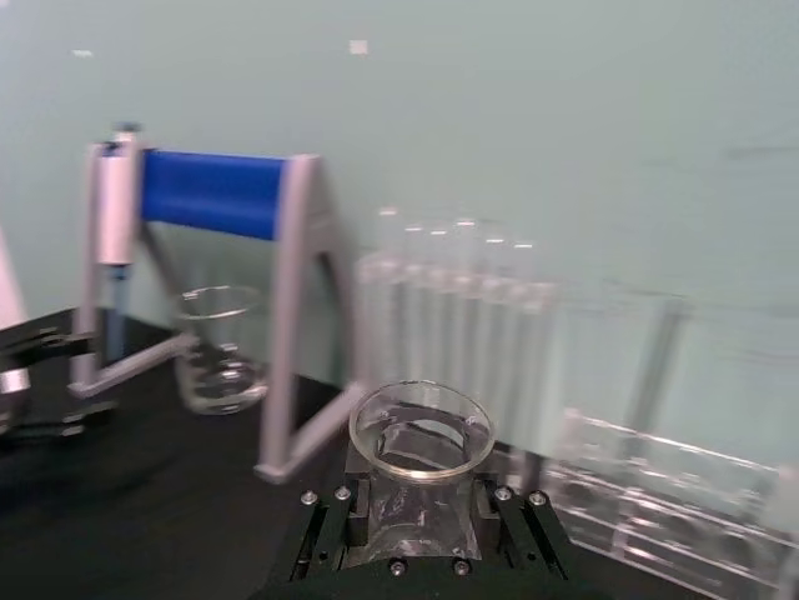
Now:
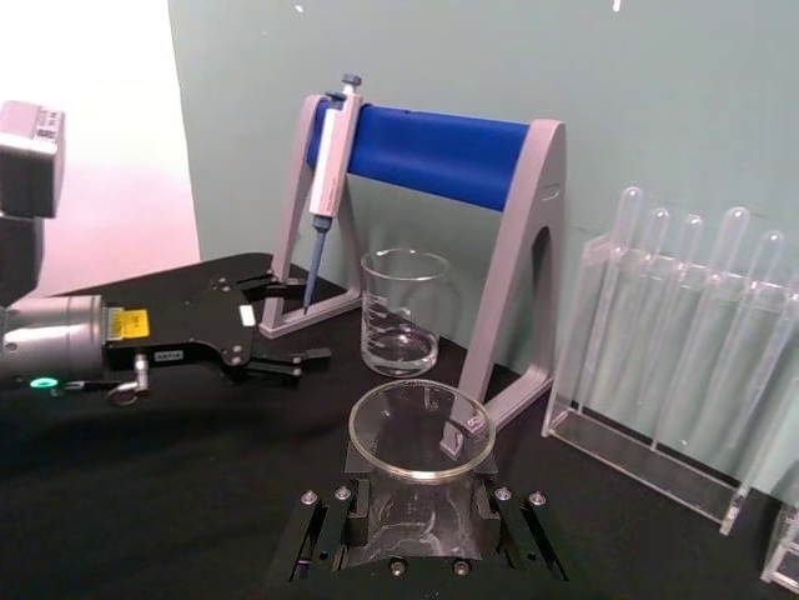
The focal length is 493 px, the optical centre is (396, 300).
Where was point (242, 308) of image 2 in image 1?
[10, 373]
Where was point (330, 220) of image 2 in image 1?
[125, 268]
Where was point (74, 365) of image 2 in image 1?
out of view
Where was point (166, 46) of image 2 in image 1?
out of view
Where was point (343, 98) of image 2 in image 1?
[120, 145]
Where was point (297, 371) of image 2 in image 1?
[75, 430]
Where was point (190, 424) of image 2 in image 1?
out of view
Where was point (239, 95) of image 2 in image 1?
[34, 144]
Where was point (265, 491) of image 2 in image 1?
[62, 563]
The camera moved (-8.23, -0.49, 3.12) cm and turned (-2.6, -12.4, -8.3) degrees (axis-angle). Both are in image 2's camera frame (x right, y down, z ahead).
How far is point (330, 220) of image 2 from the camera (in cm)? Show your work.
In image 1: (125, 268)
Lens distortion: small
Without the rotation = (125, 268) rotated by (2.6, 12.4, 8.3) degrees = (258, 221)
Disparity in x = 258 - 330 = -72 px
Pixels from centre = 258 - 396 = -138 px
Depth = (focal length · move right - pixels from centre · move ahead) / disparity = (493 · (-8.23) - (-138) · 3.12) / (-72) = (-4057.39 - (-430.56)) / (-72) = -3626.83 / (-72) = 50.4 cm
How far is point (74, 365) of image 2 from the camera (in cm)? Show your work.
In image 1: out of view, so can't triangulate
Depth ≈ 30.4 cm
